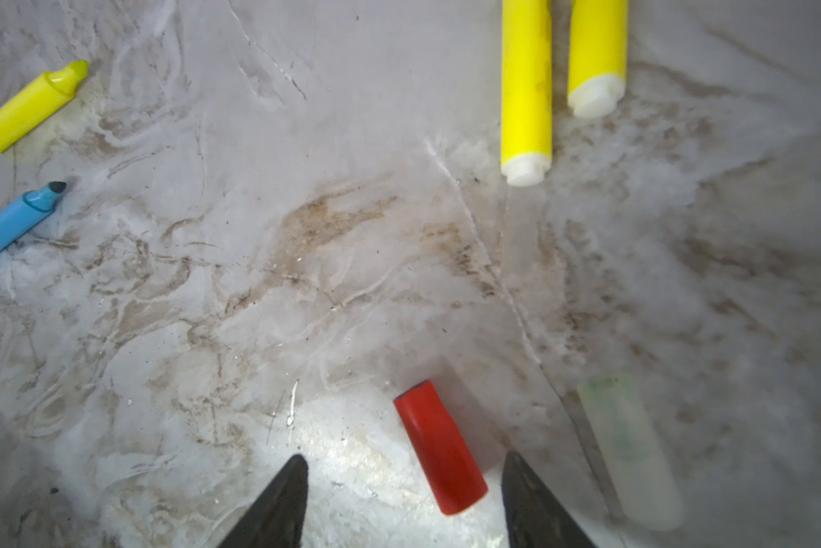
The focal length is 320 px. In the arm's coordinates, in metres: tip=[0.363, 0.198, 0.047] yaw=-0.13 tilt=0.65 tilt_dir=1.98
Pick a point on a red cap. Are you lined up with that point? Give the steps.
Red cap: at (445, 458)
Spot straight below the gripper: (421, 445)
Error right in the picture ≈ 0.008 m
Error up in the picture ≈ -0.003 m
Picture right, in the arm's axes = (cos(yaw), sin(yaw)) = (cos(-0.13), sin(-0.13)) = (0.992, -0.130)
Picture up, in the arm's axes = (-sin(yaw), cos(yaw)) = (0.130, 0.992)
Move = error right × picture right + error up × picture up = 0.008 × (0.992, -0.130) + (-0.003) × (0.130, 0.992) = (0.008, -0.004) m
Target = tip + move = (0.363, 0.198) + (0.008, -0.004) = (0.371, 0.194) m
Distance to move = √(0.008² + (-0.004)²) = 0.009 m
Lined up (within 0.02 m)? 0.009 < 0.02, so yes
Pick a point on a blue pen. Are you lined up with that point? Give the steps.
Blue pen: at (35, 205)
Spot straight below the gripper: (421, 445)
Error right in the picture ≈ -0.249 m
Error up in the picture ≈ 0.107 m
Picture right, in the arm's axes = (cos(yaw), sin(yaw)) = (cos(-0.13), sin(-0.13)) = (0.992, -0.130)
Picture up, in the arm's axes = (-sin(yaw), cos(yaw)) = (0.130, 0.992)
Move = error right × picture right + error up × picture up = -0.249 × (0.992, -0.130) + 0.107 × (0.130, 0.992) = (-0.233, 0.139) m
Target = tip + move = (0.363, 0.198) + (-0.233, 0.139) = (0.130, 0.337) m
Distance to move = √((-0.233)² + 0.139²) = 0.271 m
Lined up (within 0.02 m)? 0.271 ≥ 0.02, so no
